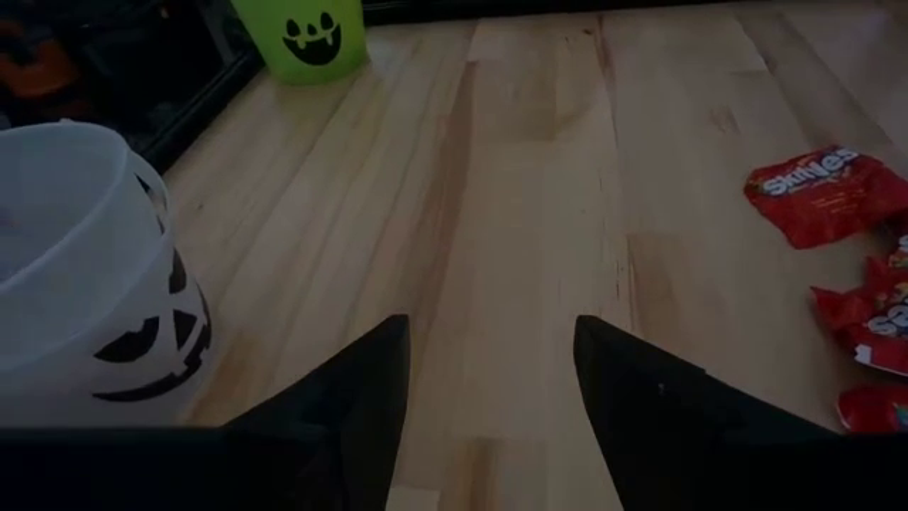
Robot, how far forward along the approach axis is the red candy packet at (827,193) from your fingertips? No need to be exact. The forward offset of the red candy packet at (827,193) from the gripper's fingertips along the approach axis is 18 centimeters.
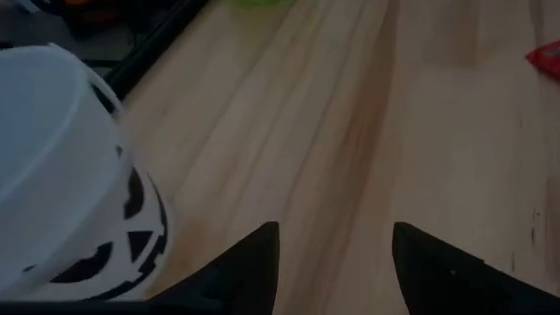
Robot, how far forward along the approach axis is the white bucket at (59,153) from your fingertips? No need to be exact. The forward offset of the white bucket at (59,153) from the gripper's fingertips along the approach axis is 3 centimeters.
